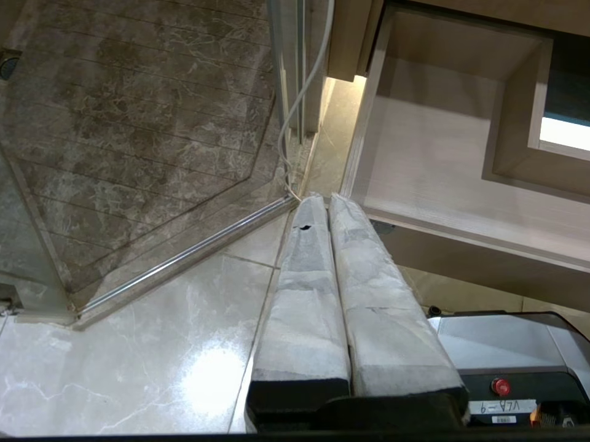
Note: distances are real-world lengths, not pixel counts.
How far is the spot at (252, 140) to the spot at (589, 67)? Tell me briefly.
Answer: About 70 cm, straight-line.
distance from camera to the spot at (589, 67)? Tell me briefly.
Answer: Approximately 79 cm.
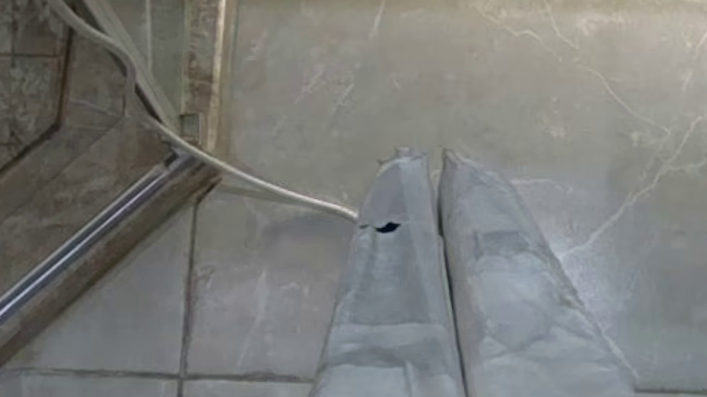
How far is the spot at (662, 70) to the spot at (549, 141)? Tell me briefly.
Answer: About 11 cm, straight-line.
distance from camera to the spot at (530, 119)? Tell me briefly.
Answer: Approximately 72 cm.
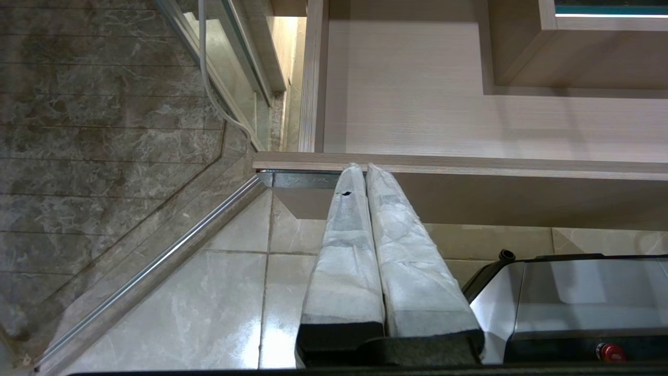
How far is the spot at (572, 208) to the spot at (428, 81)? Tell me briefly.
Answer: About 24 cm, straight-line.
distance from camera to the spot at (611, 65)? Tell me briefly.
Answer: Approximately 41 cm.
